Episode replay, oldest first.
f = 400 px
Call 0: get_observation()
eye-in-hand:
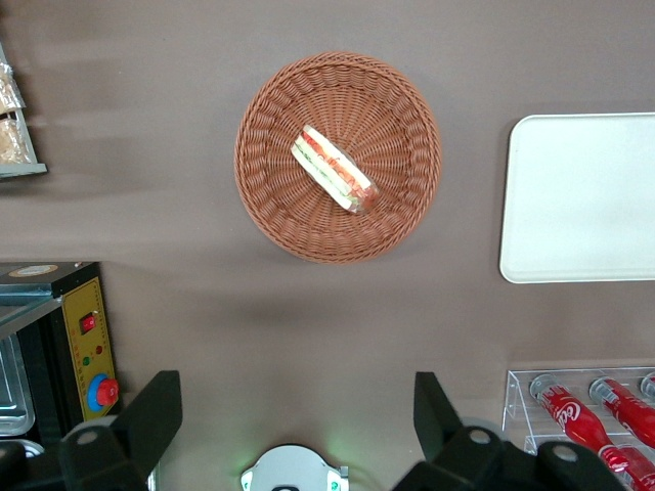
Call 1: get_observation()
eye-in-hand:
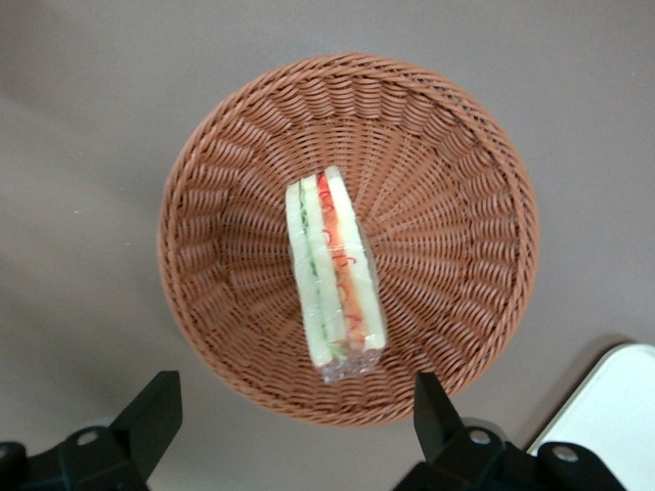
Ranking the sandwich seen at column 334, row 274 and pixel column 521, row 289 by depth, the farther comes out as pixel column 521, row 289.
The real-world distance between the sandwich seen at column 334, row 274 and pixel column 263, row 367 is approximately 0.137 metres.
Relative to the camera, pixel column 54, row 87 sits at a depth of 0.337 metres.
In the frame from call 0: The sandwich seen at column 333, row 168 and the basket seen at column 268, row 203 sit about 0.135 metres from each other.
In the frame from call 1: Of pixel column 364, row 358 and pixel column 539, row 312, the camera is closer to pixel column 364, row 358.
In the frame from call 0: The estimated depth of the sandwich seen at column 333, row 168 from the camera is 0.522 metres.
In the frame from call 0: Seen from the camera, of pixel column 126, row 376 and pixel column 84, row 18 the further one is pixel column 126, row 376.
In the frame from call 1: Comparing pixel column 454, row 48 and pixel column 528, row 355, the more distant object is pixel column 528, row 355.
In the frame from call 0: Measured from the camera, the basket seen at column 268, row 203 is 0.606 metres away.
